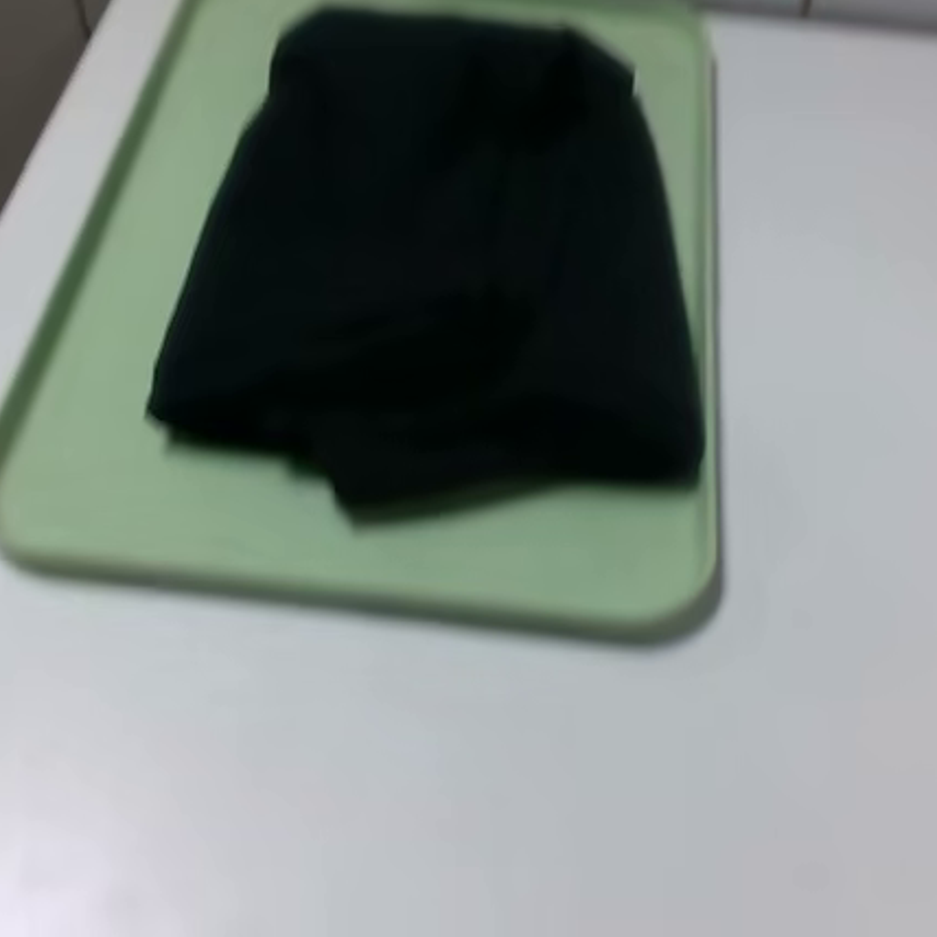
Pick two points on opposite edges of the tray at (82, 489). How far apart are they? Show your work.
Actual size: about 26.4 cm
Opposite edges: (70, 254), (712, 325)
Size in the image = sqrt((712 - 70)^2 + (325 - 254)^2) = 646 px
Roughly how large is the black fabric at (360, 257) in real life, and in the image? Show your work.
Actual size: about 19.4 cm
Opposite edges: (188, 272), (668, 232)
Size in the image = sqrt((668 - 188)^2 + (272 - 232)^2) = 482 px
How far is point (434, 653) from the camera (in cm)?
44.4
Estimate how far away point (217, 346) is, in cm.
46.0
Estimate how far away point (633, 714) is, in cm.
43.3
